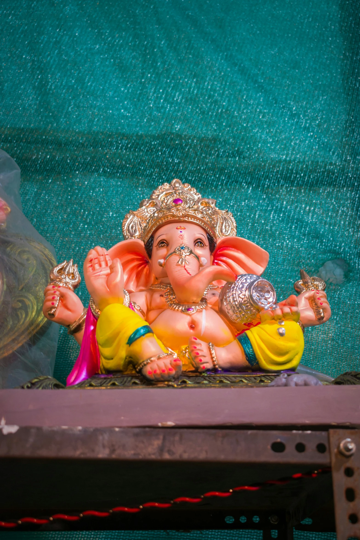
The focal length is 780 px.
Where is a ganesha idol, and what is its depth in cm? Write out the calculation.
Location: (181, 298)
Edges: (45, 289), (328, 304)
Span in the image = sqrt((328 - 45)^2 + (304 - 289)^2) = 283 px
True span ≈ 38.5 cm
Distance from the camera = focal length * true span / span in the image = 780 * 38.5 / 283 = 106.1 cm
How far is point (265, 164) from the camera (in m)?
1.548
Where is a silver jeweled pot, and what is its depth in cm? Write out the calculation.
Location: (246, 298)
Edges: (219, 310), (272, 286)
Span in the image = sqrt((272 - 219)^2 + (310 - 286)^2) = 58 px
True span ≈ 7.9 cm
Distance from the camera = focal length * true span / span in the image = 780 * 7.9 / 58 = 106.2 cm
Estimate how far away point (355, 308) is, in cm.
142.8
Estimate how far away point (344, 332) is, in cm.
140.3
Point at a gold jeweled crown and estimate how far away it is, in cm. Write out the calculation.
Location: (177, 211)
Edges: (126, 215), (230, 212)
Span in the image = sqrt((230 - 126)^2 + (215 - 212)^2) = 104 px
True span ≈ 16.4 cm
Distance from the camera = focal length * true span / span in the image = 780 * 16.4 / 104 = 123.0 cm
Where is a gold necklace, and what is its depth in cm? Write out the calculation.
Location: (180, 306)
Edges: (149, 288), (207, 305)
Span in the image = sqrt((207 - 149)^2 + (305 - 288)^2) = 60 px
True span ≈ 8.4 cm
Distance from the camera = focal length * true span / span in the image = 780 * 8.4 / 60 = 109.2 cm
